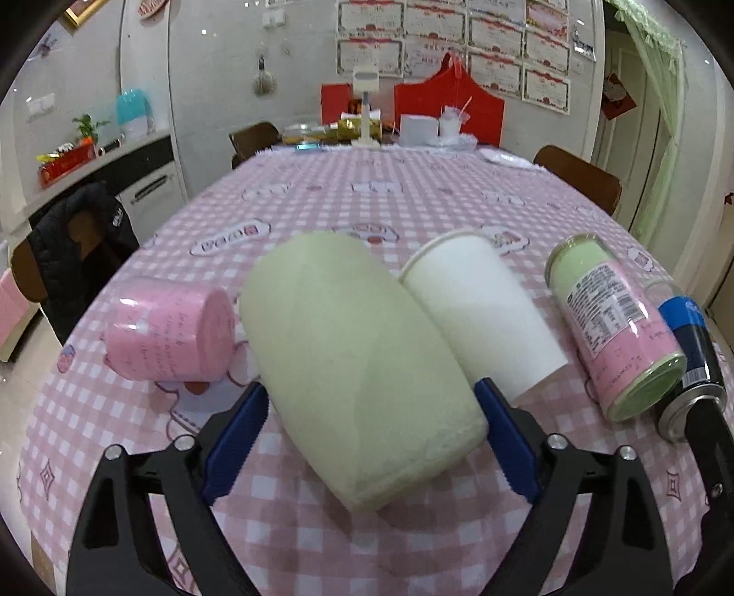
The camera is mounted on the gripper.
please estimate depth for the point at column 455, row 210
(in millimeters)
340 mm
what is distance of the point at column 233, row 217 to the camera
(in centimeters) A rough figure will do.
32 cm
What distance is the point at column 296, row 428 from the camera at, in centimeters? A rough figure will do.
9 cm
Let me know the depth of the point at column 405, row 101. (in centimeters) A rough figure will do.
81 cm
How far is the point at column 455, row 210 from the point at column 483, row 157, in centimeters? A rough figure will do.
43 cm
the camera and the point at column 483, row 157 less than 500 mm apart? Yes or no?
no
